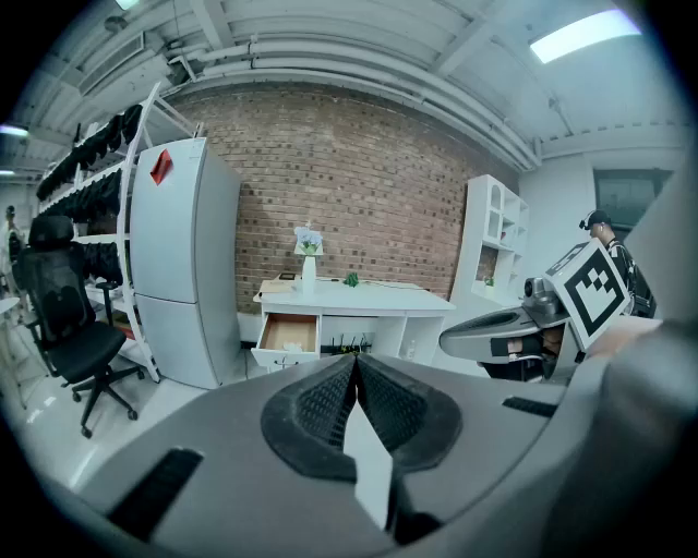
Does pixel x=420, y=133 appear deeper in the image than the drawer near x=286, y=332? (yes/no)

yes

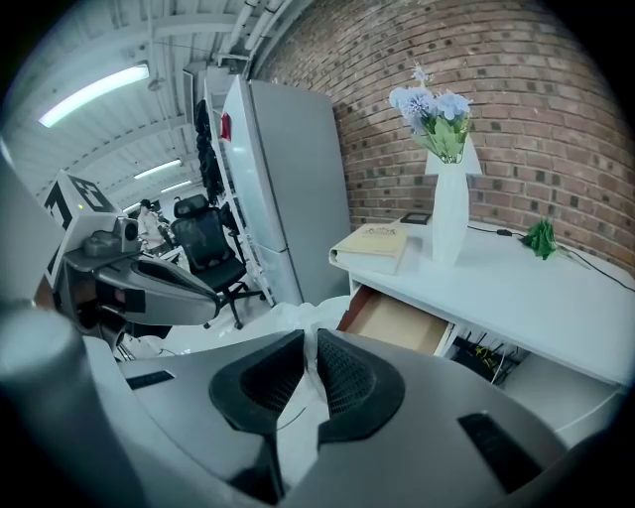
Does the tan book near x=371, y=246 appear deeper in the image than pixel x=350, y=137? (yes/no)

no

